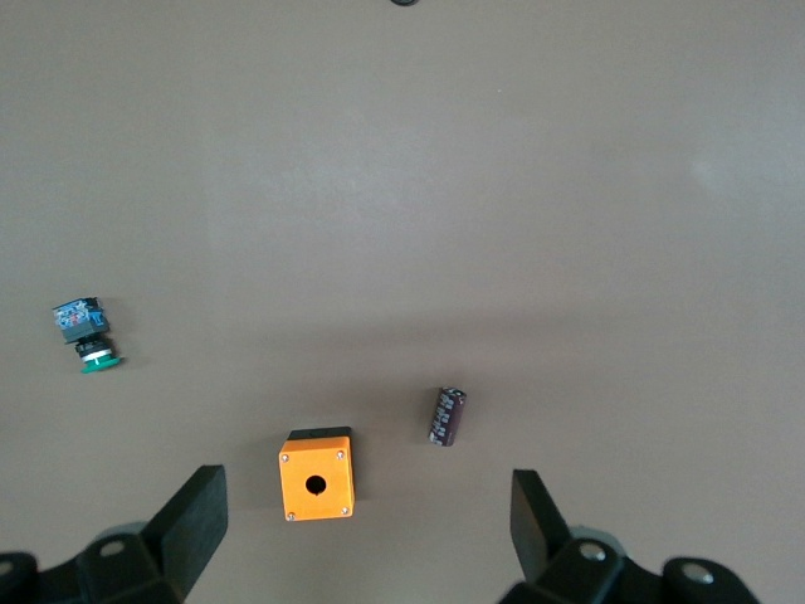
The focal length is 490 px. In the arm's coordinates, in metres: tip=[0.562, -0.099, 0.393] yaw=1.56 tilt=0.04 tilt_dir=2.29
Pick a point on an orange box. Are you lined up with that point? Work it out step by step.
Orange box: at (316, 476)
Where the gripper would land: (383, 325)
Offset right in the image ≈ -0.074 m
Offset up in the image ≈ -0.158 m
Image right, in the arm's axes = (cos(yaw), sin(yaw)) = (cos(1.56), sin(1.56)) = (0.011, 1.000)
Image up, in the arm's axes = (-sin(yaw), cos(yaw)) = (-1.000, 0.011)
Move = offset right × image right + offset up × image up = -0.074 × (0.011, 1.000) + (-0.158) × (-1.000, 0.011) = (0.157, -0.076) m
Goal = tip + move = (0.562, -0.099) + (0.157, -0.076) = (0.719, -0.175) m
Length of the move = √(0.157² + (-0.076)²) = 0.174 m
Lined up (within 0.02 m)? 0.174 ≥ 0.02, so no
